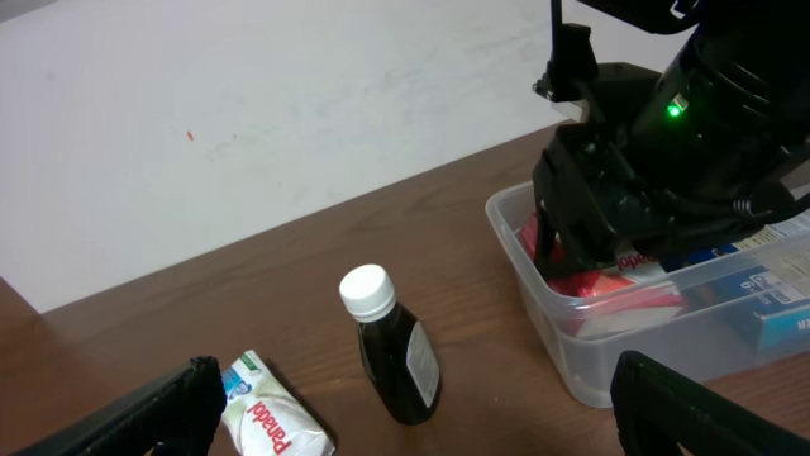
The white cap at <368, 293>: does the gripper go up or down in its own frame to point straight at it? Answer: down
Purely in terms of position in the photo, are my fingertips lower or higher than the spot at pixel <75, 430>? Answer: higher
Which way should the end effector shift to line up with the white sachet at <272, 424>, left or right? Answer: left
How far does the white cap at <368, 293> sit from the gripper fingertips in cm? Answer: 14.1 centimeters
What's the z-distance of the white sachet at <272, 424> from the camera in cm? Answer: 27.6 centimeters
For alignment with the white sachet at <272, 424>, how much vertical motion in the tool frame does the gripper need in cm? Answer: down by 16.8 centimeters
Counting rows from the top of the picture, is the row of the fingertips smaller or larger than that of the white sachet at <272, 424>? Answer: smaller
